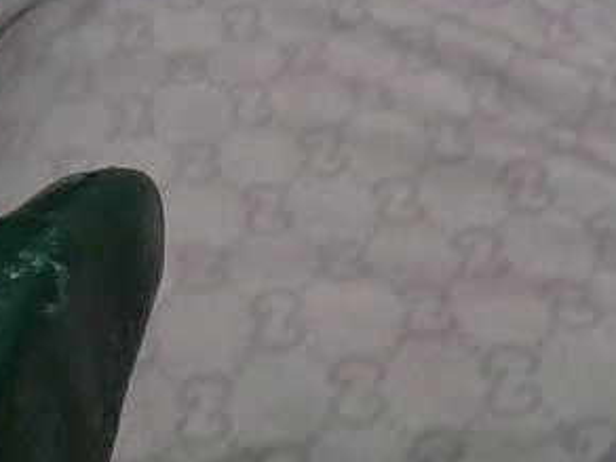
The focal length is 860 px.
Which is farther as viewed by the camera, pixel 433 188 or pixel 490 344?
pixel 433 188

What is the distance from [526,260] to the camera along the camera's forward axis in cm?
20.2

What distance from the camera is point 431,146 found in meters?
0.22

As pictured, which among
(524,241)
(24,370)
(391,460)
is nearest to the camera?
(24,370)

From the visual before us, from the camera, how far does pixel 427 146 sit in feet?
0.72

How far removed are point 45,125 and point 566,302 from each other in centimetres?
14.9

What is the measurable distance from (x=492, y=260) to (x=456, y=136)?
0.04m

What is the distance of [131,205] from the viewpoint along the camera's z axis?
0.10 m

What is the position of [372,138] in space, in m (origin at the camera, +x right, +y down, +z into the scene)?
(0.017, -0.025, 0.224)

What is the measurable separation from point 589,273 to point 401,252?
4.4 centimetres

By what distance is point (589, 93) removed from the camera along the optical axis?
231 mm

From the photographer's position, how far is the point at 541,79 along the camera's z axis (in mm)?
235

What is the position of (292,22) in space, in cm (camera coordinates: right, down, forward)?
(-0.5, -6.3, 25.4)

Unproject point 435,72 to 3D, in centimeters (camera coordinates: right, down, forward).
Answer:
(3.6, -4.5, 23.9)

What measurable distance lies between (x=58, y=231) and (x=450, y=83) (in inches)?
6.83

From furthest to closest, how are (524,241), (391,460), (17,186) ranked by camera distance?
1. (17,186)
2. (524,241)
3. (391,460)

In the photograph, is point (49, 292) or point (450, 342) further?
point (450, 342)

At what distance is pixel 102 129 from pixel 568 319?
13.2 centimetres

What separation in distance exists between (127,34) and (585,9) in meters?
0.14

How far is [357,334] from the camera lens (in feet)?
0.62

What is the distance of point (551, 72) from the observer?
23.7cm

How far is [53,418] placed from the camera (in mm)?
73

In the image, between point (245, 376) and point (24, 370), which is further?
point (245, 376)
